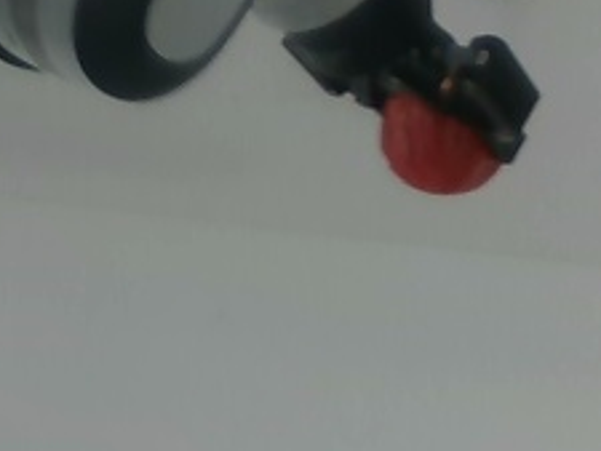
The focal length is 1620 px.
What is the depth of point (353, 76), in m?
0.846
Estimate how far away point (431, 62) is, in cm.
84.8
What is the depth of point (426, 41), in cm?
84.1
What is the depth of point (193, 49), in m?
0.717
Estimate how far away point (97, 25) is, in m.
0.695
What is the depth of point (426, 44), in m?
0.842
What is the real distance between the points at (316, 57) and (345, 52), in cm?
2.0
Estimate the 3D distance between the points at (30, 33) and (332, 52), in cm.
17.9
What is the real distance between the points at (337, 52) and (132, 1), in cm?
17.3
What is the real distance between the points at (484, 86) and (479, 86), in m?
0.003
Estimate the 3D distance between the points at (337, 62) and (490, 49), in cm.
7.8
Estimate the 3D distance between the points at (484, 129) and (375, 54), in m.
0.092
